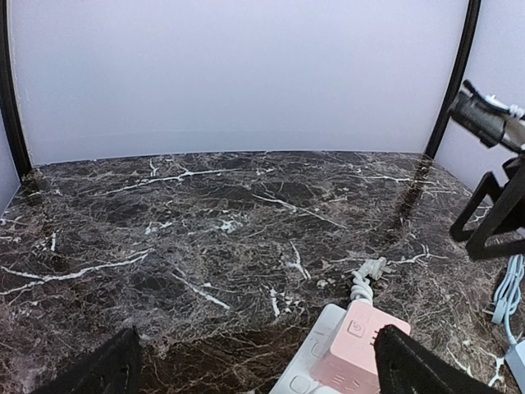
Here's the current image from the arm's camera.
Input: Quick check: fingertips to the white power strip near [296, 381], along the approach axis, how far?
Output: 63 millimetres
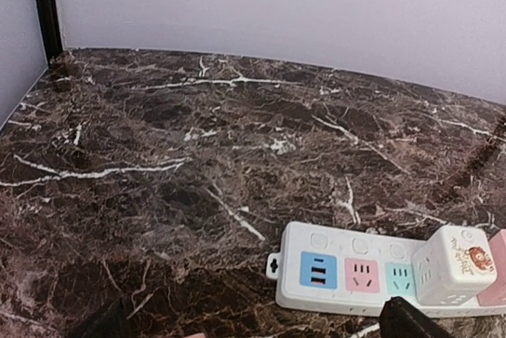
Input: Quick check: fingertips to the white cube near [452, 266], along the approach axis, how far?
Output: 93 millimetres
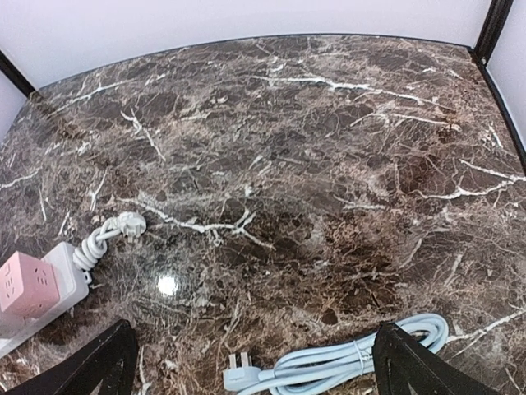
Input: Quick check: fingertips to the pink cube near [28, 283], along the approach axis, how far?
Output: 112 millimetres
